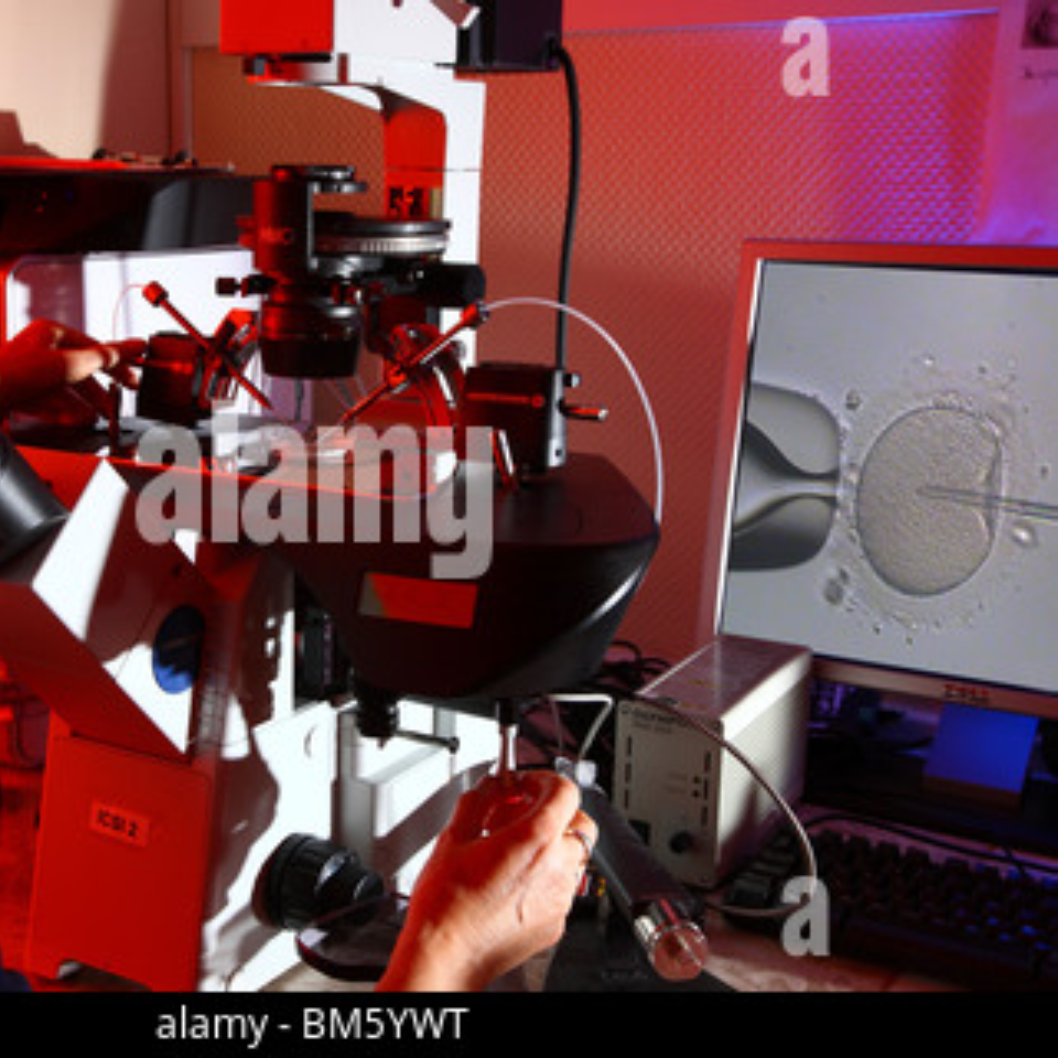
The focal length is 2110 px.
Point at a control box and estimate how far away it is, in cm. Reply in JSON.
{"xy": [699, 768], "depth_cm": 156.2}
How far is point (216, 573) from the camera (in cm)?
150.6
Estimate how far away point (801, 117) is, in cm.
181.7
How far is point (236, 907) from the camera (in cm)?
151.1
